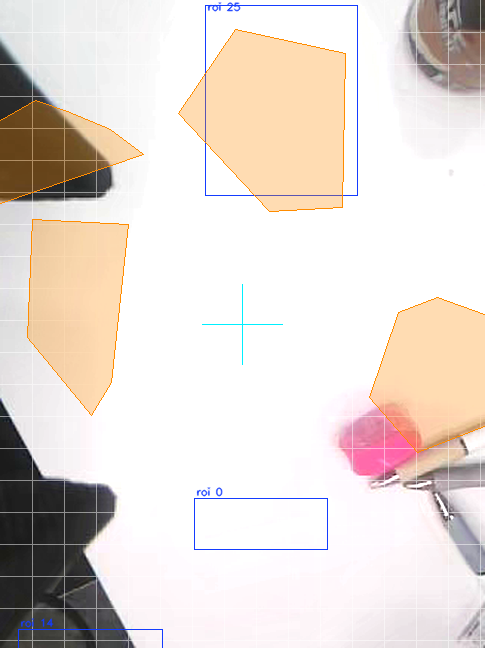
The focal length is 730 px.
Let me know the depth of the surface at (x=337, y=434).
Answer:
~39.1 centimetres.
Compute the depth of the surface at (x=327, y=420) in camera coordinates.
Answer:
~38.9 centimetres.
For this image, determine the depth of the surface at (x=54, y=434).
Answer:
~37.9 centimetres.
